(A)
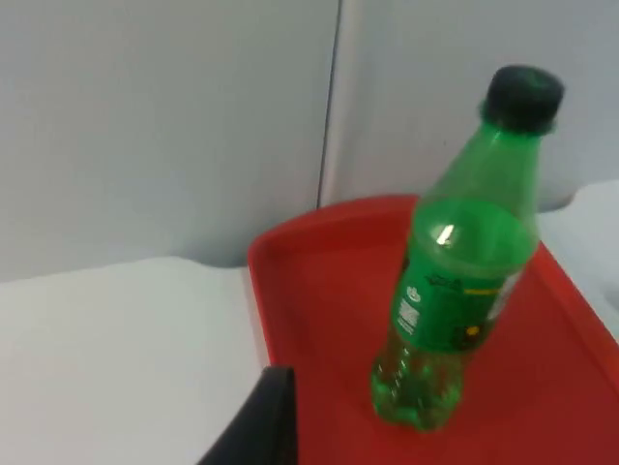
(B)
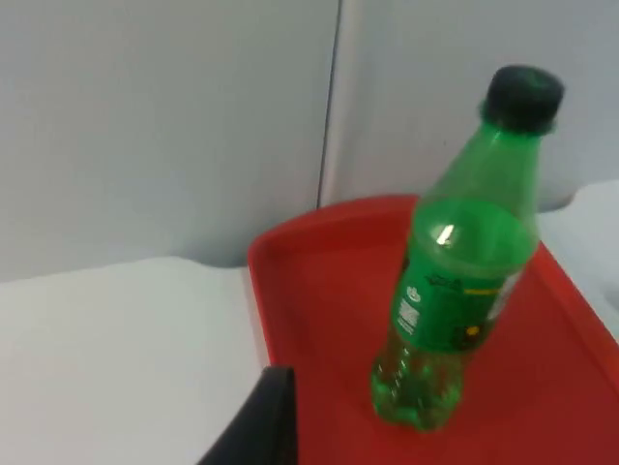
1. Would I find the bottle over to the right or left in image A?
right
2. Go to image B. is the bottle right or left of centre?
right
